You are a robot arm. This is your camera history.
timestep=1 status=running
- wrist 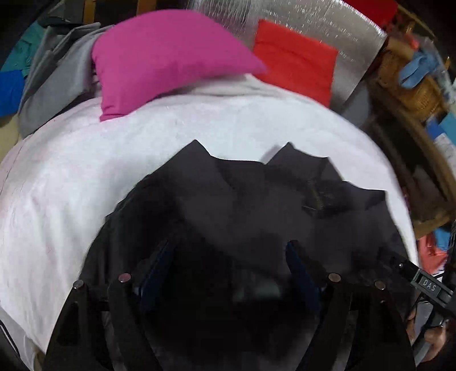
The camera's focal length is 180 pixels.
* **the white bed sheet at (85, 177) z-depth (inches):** 7.3
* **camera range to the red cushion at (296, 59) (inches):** 20.2
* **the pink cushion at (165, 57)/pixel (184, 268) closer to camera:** pixel (184, 268)
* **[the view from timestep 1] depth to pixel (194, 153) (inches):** 8.9
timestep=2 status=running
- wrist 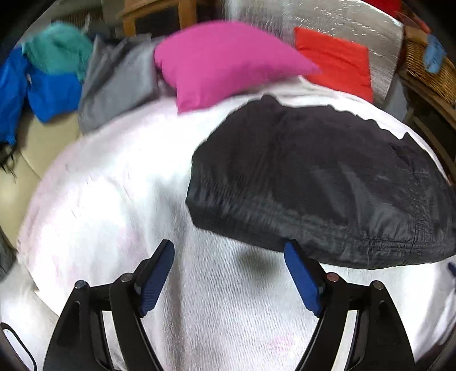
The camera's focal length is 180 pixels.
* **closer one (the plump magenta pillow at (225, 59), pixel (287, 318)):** pixel (287, 318)
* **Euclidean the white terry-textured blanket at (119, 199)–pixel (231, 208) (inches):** 6.4
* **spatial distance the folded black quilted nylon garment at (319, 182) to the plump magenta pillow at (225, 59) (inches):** 13.4
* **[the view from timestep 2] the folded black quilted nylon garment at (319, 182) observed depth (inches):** 5.3
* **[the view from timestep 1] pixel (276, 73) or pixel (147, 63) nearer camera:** pixel (147, 63)
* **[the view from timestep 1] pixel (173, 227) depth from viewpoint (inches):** 5.8
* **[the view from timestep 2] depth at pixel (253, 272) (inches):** 5.9
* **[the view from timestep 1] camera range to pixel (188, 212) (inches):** 6.4
